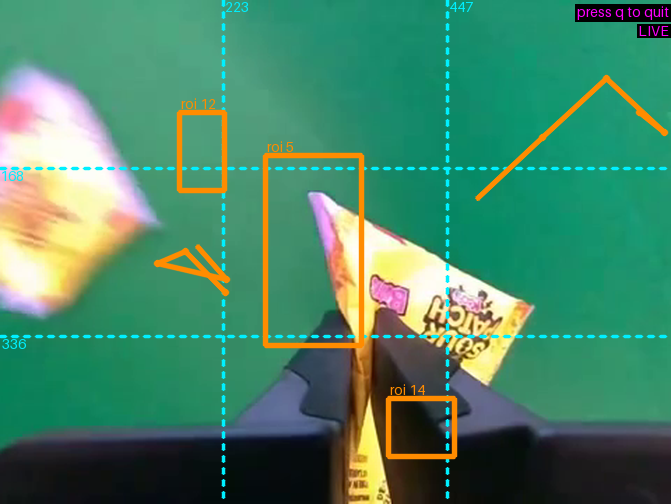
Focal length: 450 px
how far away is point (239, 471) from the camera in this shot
34 millimetres
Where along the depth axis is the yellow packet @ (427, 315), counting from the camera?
106 millimetres
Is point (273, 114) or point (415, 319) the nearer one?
Point (415, 319)
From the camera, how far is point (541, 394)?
173 millimetres
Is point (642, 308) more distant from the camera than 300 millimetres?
No
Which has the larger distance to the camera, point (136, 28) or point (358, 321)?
Point (136, 28)
